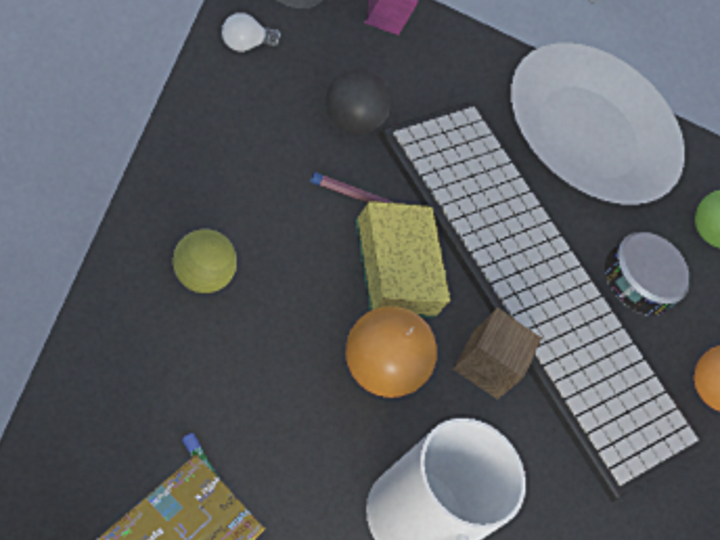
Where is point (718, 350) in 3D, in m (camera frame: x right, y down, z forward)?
(0.356, 0.080, 1.199)

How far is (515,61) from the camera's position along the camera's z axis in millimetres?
1371

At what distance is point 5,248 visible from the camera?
5.671ft

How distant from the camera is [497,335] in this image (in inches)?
43.39

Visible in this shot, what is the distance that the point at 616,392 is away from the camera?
1.167m

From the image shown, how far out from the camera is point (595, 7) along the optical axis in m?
2.507

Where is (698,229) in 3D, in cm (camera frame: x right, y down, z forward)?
(37.1, -4.5, 132.7)

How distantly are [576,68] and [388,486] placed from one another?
61.6cm

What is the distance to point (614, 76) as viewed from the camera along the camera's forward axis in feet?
4.583

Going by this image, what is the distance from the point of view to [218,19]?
123.5cm

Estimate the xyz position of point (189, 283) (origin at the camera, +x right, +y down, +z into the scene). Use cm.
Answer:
(-15.0, 1.2, 103.4)

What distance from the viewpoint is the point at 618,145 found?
1.359 metres

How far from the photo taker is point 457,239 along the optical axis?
3.905 feet
